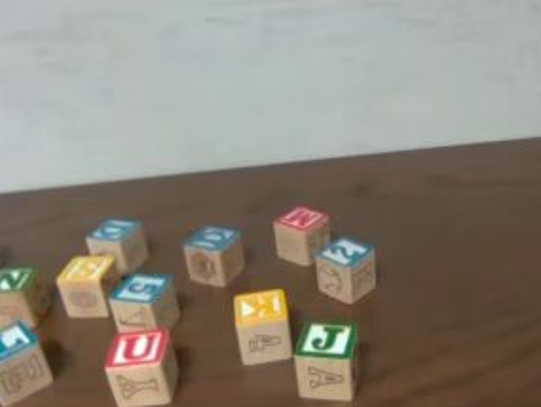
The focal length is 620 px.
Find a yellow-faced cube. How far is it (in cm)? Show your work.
Pixel: (88, 276)
Endpoints: (87, 257), (87, 316)
Span in pixels = 316 - 257 = 59 px
True span ≈ 3.9 cm
Depth = focal length * true span / span in pixels = 620 * 3.9 / 59 = 41.0 cm
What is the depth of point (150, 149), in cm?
59.3
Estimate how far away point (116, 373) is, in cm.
32.4
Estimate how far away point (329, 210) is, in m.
0.526
